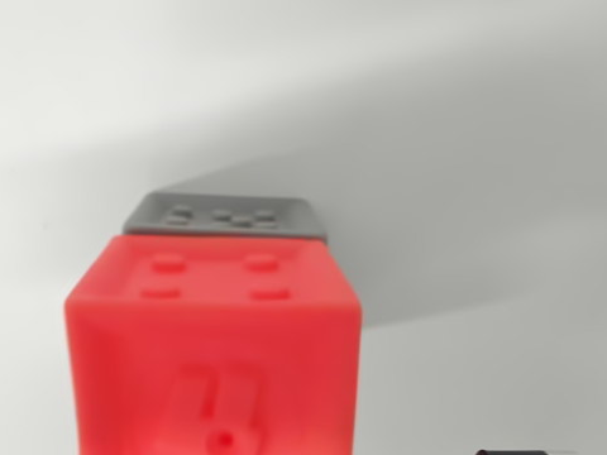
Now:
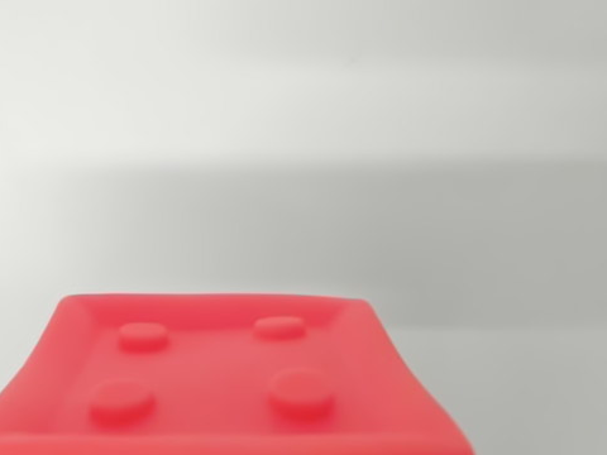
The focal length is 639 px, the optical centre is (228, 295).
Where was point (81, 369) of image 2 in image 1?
moved
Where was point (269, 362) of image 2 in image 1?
moved
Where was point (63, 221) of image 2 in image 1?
[114, 25]
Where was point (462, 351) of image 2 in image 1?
[601, 62]
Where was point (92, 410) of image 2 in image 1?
moved
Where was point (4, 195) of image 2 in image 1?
[44, 11]
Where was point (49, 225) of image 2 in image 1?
[100, 34]
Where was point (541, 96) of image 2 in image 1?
out of view
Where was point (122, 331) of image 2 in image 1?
moved
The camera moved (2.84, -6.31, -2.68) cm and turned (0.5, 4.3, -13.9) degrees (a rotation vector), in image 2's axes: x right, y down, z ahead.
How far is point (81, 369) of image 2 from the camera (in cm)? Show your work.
Match in image 1: it moved, so can't triangulate
Depth by eye ≈ 8.3 cm
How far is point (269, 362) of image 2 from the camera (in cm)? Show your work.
Match in image 1: it moved, so can't triangulate
Depth by eye ≈ 8.7 cm
